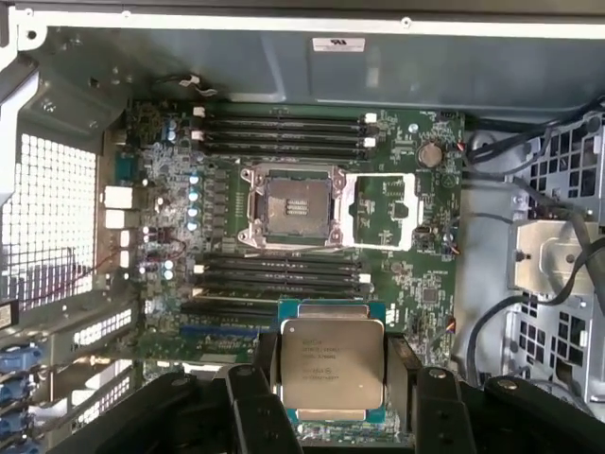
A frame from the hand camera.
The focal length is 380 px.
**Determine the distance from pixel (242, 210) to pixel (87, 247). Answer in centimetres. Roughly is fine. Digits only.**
13

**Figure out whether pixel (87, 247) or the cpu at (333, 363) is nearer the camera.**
cpu at (333, 363)

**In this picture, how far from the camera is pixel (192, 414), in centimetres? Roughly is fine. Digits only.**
10

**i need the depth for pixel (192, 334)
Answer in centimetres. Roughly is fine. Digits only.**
33

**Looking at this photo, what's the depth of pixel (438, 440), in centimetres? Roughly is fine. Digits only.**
8

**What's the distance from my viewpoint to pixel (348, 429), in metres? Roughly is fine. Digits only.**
0.34

